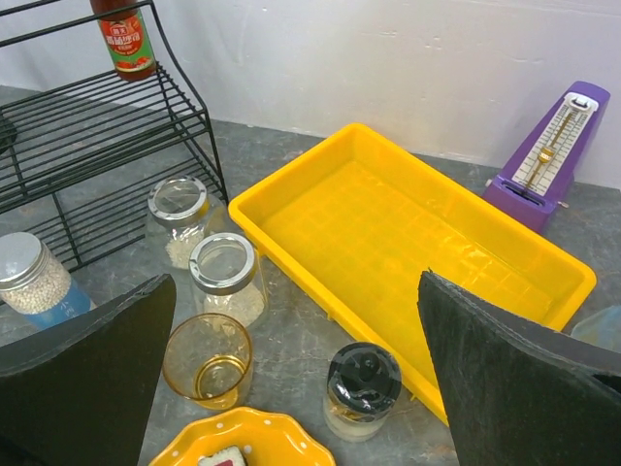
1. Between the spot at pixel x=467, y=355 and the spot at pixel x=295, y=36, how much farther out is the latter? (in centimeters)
Around 47.7 cm, I think.
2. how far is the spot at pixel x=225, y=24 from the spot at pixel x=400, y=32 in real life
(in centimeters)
Approximately 24.7 cm.
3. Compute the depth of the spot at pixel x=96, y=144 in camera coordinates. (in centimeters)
The spot at pixel x=96, y=144 sits about 69.4 cm away.
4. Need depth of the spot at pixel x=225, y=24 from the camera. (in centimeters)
Estimated at 59.6 cm.
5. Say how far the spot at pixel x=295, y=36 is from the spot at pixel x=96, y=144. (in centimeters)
About 37.8 cm.
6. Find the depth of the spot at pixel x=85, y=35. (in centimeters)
Around 66.8 cm.
